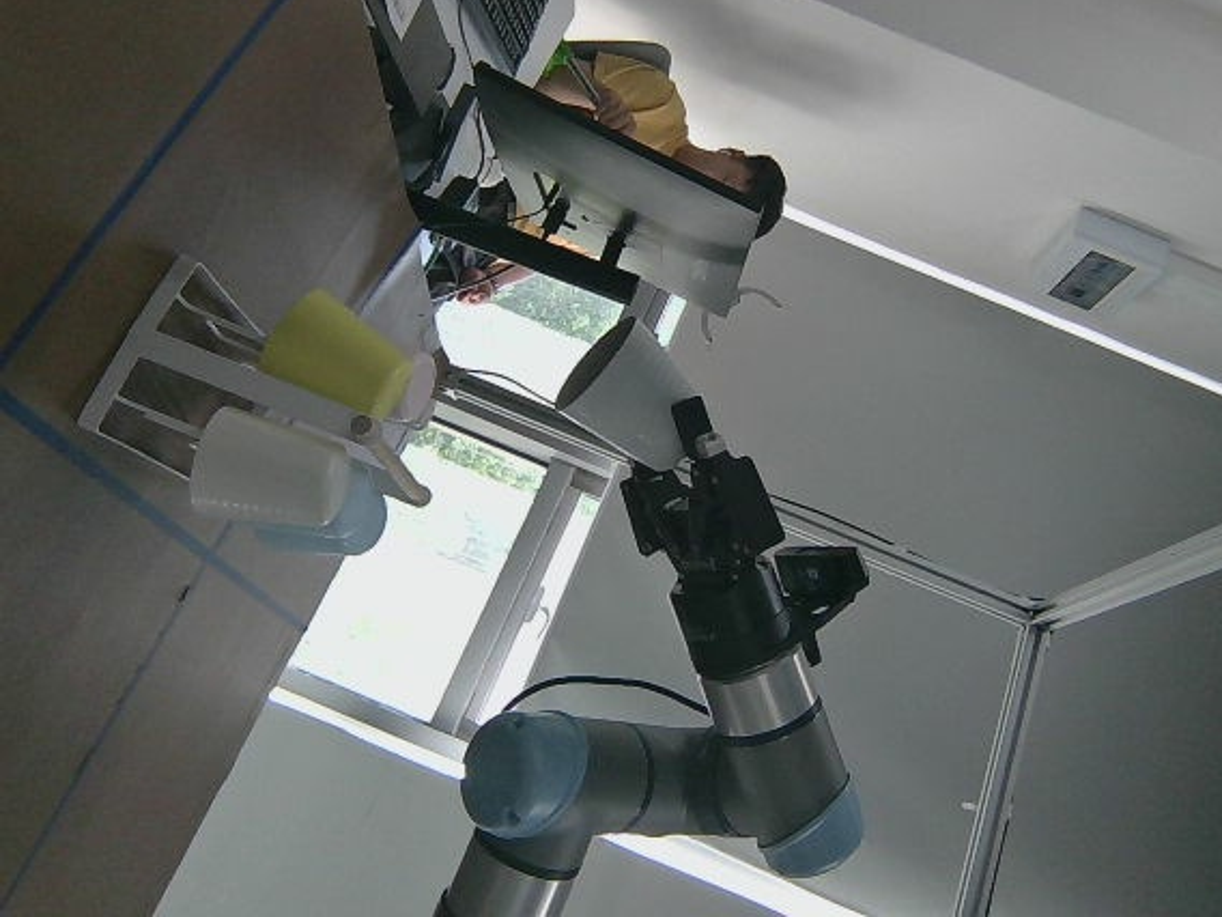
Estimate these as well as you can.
Prompt: How much does the yellow cup at (323, 347) measure along its longest side?
Response: Looks like 9.1 centimetres.

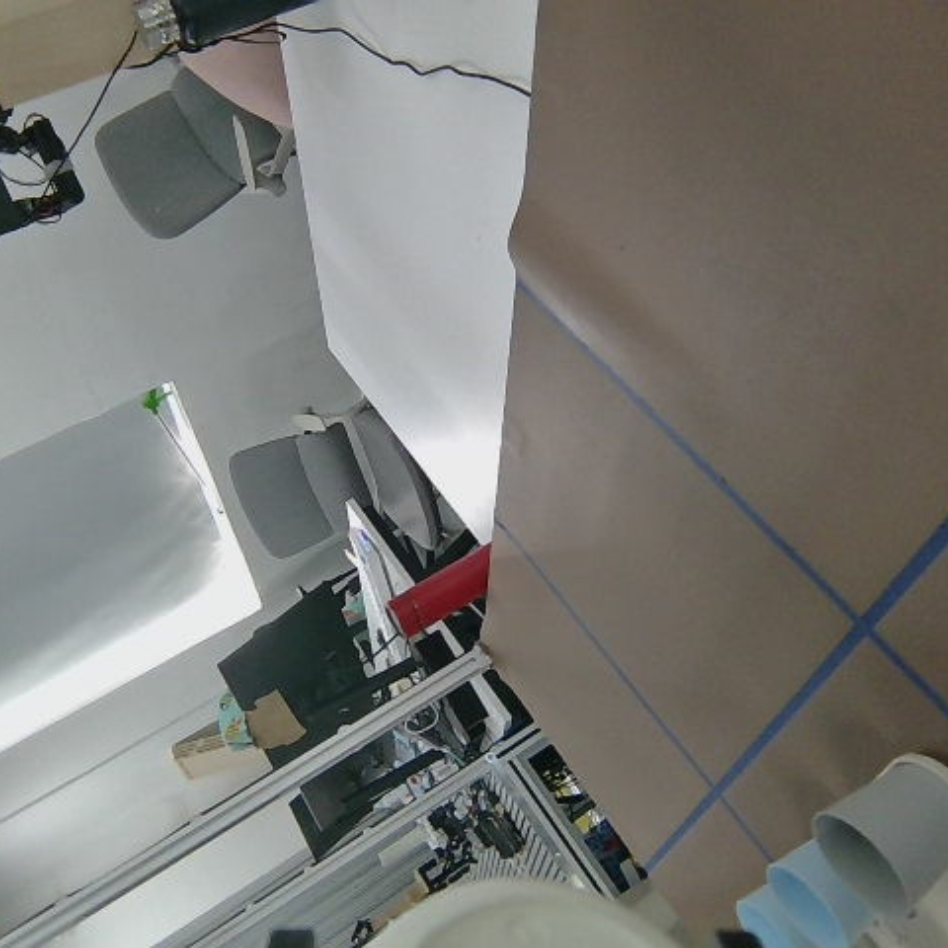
Prompt: How much does the cup at (889, 838) measure along its longest side?
Response: Looks like 9.4 centimetres.

